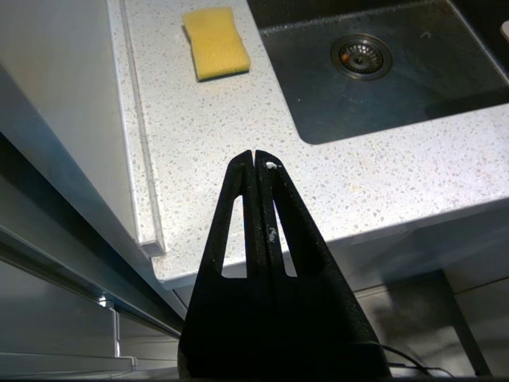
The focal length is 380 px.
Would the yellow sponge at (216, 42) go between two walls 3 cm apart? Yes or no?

No.

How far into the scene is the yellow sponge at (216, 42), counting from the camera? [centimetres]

42.2 cm.

